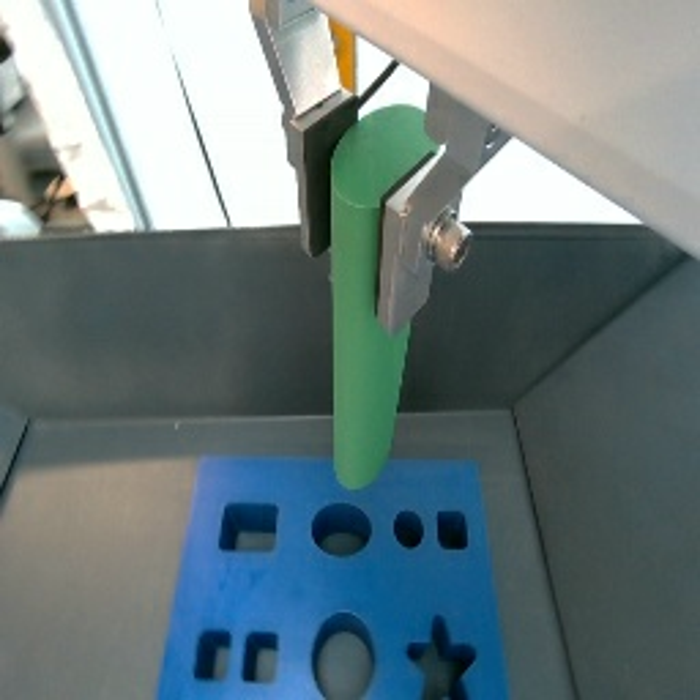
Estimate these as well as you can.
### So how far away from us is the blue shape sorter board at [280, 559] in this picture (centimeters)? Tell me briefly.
Maybe 31.7 centimetres.

